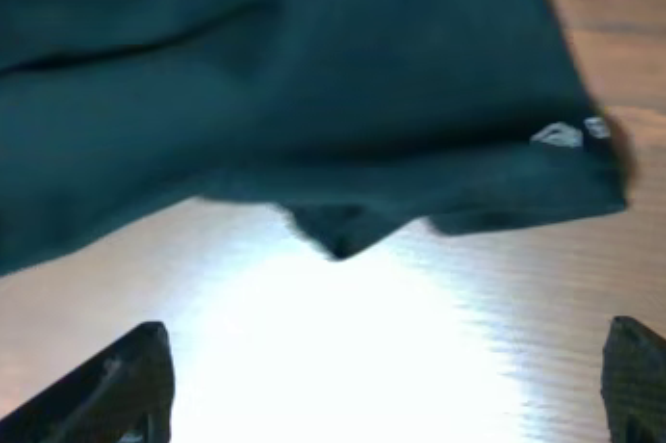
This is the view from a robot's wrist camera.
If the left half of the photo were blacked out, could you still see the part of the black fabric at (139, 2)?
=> no
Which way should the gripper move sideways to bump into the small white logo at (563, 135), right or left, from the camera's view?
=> right
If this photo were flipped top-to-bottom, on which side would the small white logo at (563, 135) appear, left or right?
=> right
